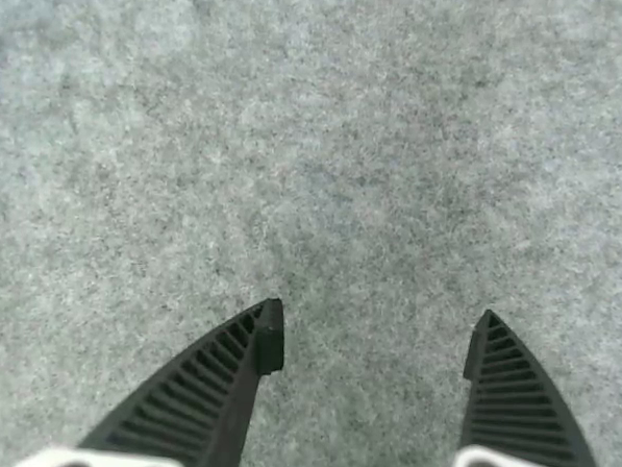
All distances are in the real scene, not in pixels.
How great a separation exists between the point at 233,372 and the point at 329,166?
0.081 meters

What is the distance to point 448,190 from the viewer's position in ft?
0.522

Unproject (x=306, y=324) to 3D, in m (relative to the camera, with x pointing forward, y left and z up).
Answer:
(0.149, 0.001, -0.029)

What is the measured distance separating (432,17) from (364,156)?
58 millimetres

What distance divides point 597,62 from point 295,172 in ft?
0.380

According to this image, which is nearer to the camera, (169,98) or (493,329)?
(493,329)

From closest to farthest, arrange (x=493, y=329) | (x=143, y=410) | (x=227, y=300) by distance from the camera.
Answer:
(x=143, y=410) → (x=493, y=329) → (x=227, y=300)

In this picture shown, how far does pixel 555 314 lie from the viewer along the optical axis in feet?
0.498

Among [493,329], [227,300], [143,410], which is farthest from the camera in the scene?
[227,300]

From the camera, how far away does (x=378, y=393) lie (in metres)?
0.142

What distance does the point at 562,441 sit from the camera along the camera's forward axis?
7.5 cm

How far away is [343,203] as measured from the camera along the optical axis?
0.157 m

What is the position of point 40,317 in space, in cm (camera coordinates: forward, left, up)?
(14.9, 8.5, -2.6)

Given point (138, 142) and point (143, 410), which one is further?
point (138, 142)

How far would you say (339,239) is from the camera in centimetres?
15.5

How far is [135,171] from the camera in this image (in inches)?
6.21

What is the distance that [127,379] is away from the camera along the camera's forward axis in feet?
0.476

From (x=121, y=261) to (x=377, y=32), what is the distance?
0.387 feet

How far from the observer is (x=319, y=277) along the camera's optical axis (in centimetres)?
15.3

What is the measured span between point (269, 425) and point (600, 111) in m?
0.154

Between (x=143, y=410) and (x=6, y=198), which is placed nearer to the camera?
(x=143, y=410)

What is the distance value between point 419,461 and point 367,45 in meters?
0.137

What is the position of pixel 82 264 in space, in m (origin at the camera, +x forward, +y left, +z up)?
(0.152, 0.073, -0.010)
